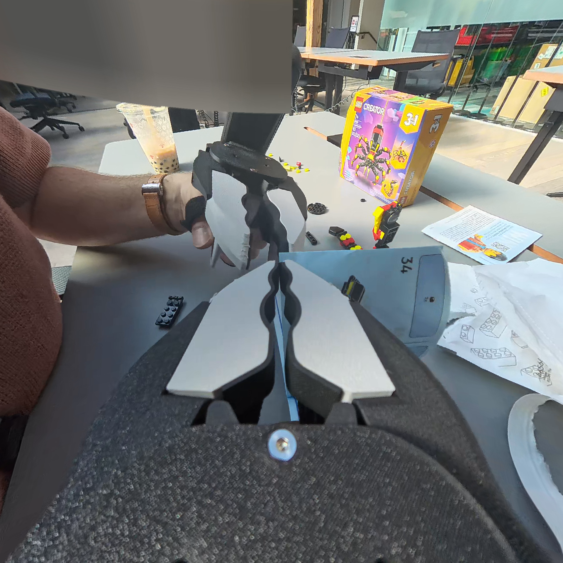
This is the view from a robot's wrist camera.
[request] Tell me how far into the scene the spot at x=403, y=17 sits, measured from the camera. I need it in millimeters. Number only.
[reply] 3723
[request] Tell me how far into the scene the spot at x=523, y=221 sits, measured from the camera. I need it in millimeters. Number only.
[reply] 363
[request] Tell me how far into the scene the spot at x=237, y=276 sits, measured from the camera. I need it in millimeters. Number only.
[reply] 303
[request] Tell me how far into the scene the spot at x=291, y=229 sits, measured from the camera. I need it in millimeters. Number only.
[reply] 169
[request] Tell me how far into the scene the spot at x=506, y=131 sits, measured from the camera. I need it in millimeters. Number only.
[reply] 2902
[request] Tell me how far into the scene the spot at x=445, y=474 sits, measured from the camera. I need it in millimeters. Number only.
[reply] 46
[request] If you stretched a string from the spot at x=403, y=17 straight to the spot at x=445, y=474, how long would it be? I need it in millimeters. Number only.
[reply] 5891
